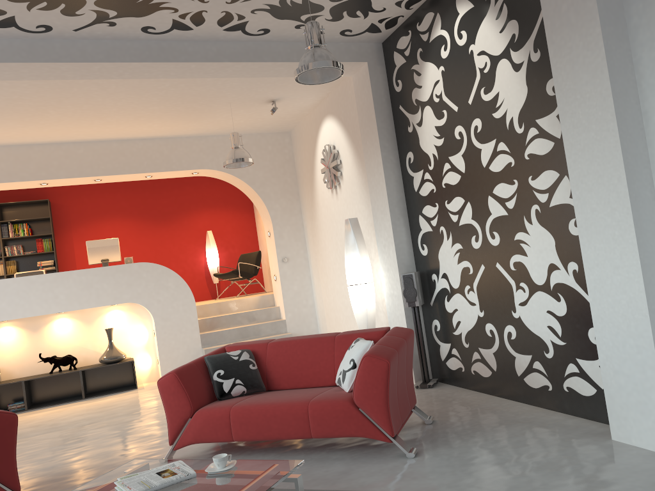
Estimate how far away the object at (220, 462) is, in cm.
299.4
